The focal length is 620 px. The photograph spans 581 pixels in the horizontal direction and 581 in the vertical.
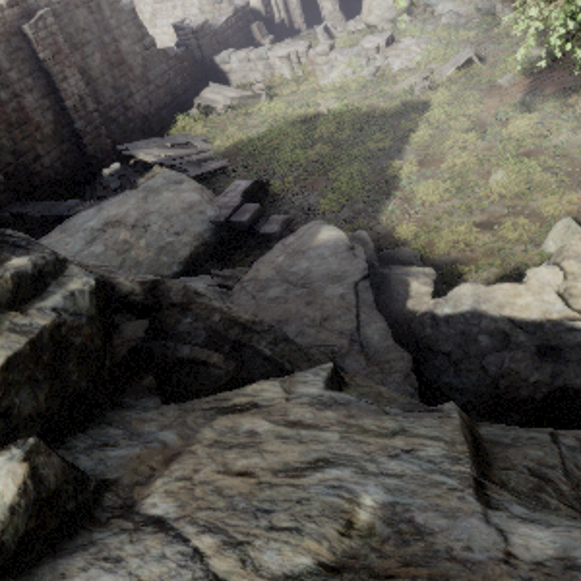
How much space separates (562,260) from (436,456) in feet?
21.7

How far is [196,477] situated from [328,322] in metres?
6.59

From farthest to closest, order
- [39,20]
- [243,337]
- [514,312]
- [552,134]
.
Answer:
1. [39,20]
2. [552,134]
3. [514,312]
4. [243,337]

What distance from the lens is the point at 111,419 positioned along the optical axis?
5893 millimetres

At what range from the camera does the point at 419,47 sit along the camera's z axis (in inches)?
1028

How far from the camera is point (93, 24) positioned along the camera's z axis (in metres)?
25.6

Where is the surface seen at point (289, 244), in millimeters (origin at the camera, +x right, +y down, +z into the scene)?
(22, -1127, 14480)

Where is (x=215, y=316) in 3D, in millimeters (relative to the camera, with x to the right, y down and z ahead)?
(-955, 290, 8546)

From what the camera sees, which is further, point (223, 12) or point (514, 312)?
point (223, 12)

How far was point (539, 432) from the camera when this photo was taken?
4848 mm

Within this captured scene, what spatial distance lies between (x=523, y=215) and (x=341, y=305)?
19.7 feet

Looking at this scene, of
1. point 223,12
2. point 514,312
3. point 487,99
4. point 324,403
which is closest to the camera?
point 324,403

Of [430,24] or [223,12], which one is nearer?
[430,24]

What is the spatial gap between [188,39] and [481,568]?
31.6 meters

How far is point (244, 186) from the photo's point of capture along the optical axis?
19.0 metres

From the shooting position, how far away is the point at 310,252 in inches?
530

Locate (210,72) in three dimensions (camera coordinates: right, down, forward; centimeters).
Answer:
(-418, -1157, 3190)

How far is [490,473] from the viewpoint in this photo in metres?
4.24

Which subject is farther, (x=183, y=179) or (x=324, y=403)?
(x=183, y=179)

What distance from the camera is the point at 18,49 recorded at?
75.0 ft

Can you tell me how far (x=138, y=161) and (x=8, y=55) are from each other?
582cm

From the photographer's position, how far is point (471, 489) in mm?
3607

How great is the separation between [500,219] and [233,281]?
257 inches
